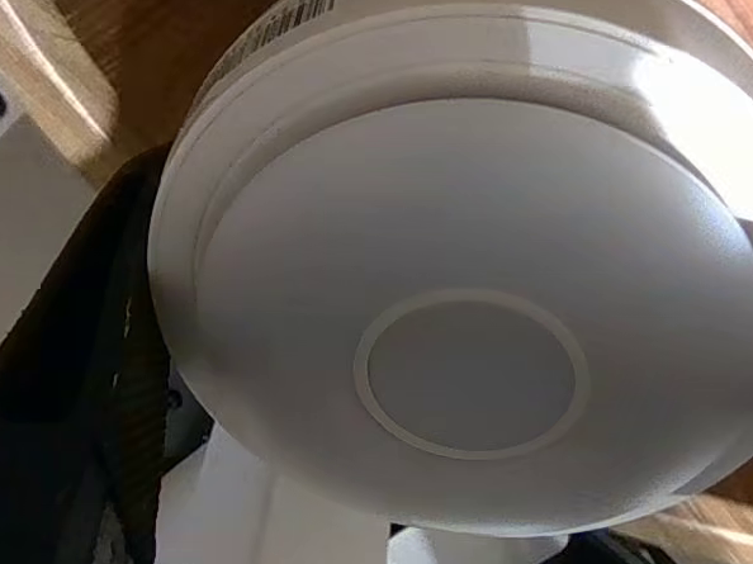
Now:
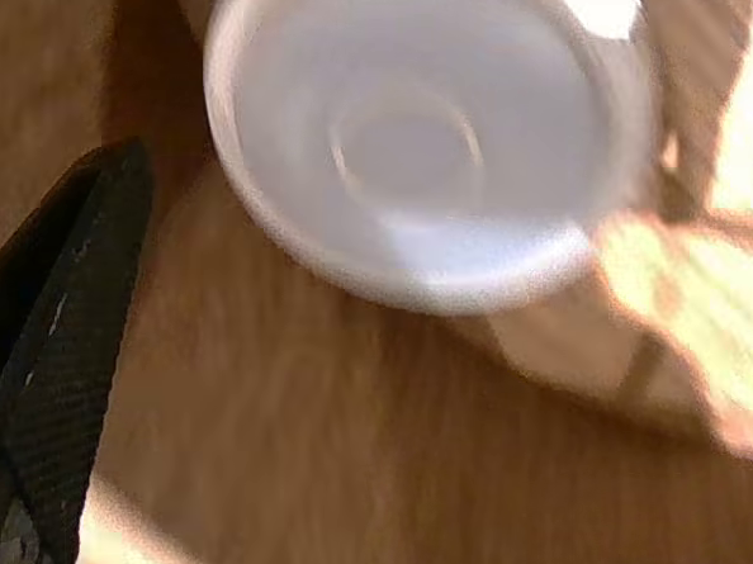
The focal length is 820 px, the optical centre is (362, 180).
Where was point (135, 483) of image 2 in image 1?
[135, 93]
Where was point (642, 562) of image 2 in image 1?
hidden
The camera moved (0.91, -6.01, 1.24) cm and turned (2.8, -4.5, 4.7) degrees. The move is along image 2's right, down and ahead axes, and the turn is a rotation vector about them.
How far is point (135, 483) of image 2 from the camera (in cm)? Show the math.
In image 1: (135, 93)
Lens distortion: small
With the camera's turn undone = (135, 93) rotated by (-2.8, 4.5, -4.7) degrees = (199, 150)
Parallax in y = 150 - 483 = -333 px
Pixels from centre = 150 - 180 = -30 px
Depth = (focal length * move down - pixels from centre * move ahead) / parallax = (820 * (-6.01) - (-30) * 1.24) / (-333) = (-4928.2 - (-37.2)) / (-333) = -4891 / (-333) = 14.7 cm
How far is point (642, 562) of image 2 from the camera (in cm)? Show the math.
In image 1: hidden, so can't triangulate
Depth by eye ~ 20.4 cm
